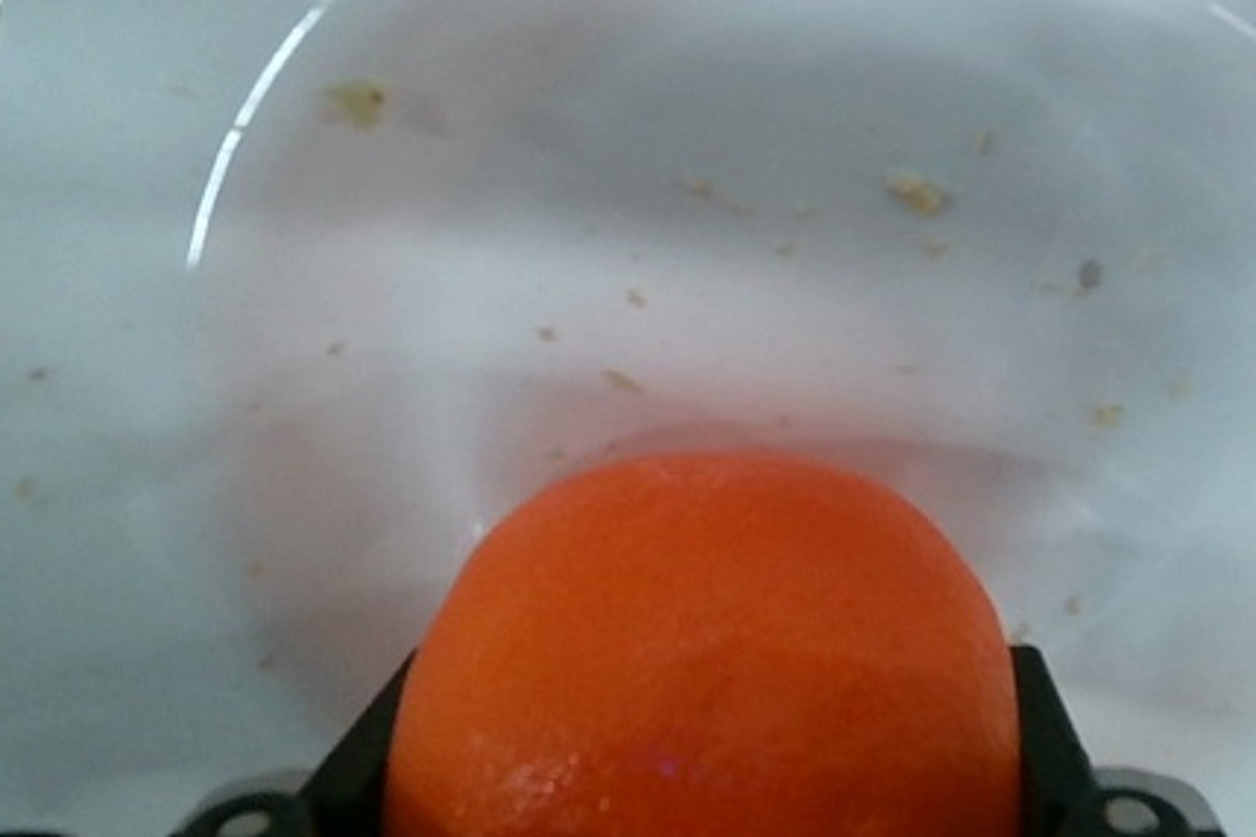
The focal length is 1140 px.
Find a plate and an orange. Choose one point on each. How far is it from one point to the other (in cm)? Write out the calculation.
Plate: at (1064, 42), depth: about 13.9 cm
Orange: at (707, 715), depth: about 10.9 cm
Gap across the image: about 8.2 cm
Depth gap = 13.9 - 10.9 = 3.0 cm
Total distance = sqrt(gap across the image^2 + depth gap^2) = sqrt(8.2^2 + 3.0^2) = 8.7 cm
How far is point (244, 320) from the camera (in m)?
0.144
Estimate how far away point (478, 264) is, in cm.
14.6
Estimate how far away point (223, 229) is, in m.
0.140
